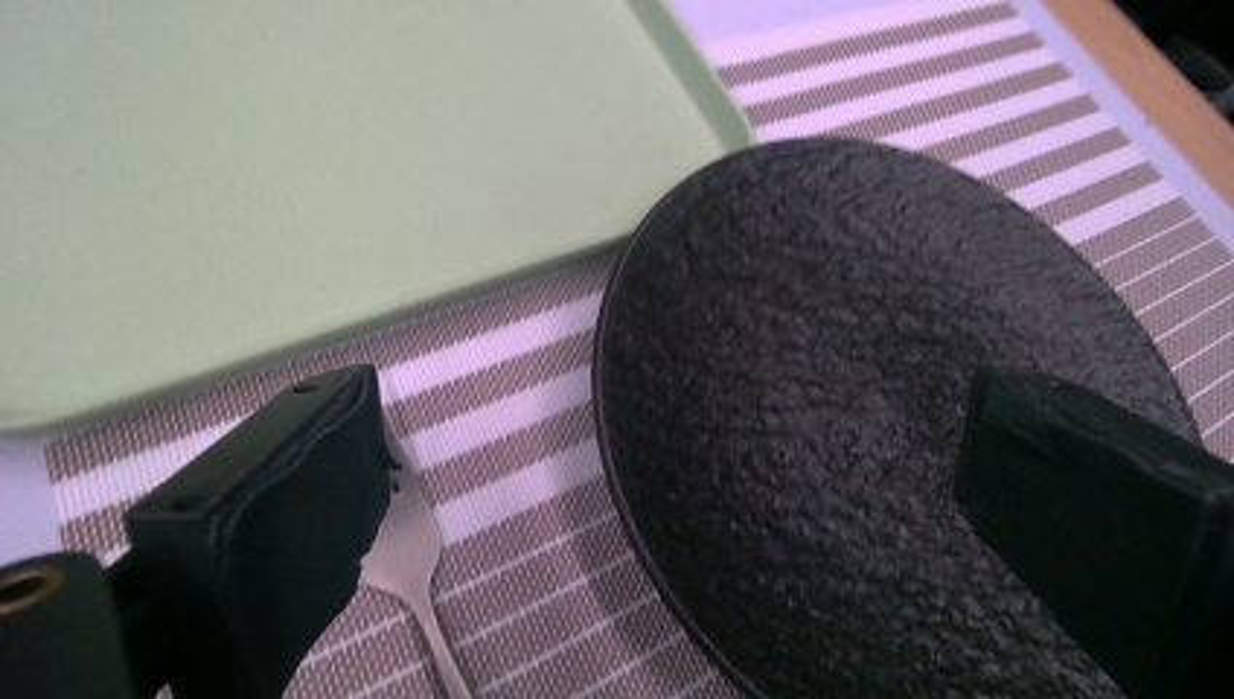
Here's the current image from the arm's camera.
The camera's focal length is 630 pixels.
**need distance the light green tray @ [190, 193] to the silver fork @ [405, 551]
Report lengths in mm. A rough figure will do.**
133

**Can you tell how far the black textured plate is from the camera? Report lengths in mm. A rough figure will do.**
211

